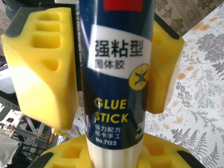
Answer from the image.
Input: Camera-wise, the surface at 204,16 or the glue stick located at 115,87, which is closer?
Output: The glue stick located at 115,87 is closest.
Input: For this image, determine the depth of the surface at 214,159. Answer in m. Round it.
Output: About 0.29 m.
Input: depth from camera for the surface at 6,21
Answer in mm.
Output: I'd estimate 553 mm.
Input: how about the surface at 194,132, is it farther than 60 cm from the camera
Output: no
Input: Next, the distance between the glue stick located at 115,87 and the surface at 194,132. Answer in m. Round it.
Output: roughly 0.39 m
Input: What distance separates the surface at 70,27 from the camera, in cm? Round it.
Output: Roughly 6 cm from the viewpoint.
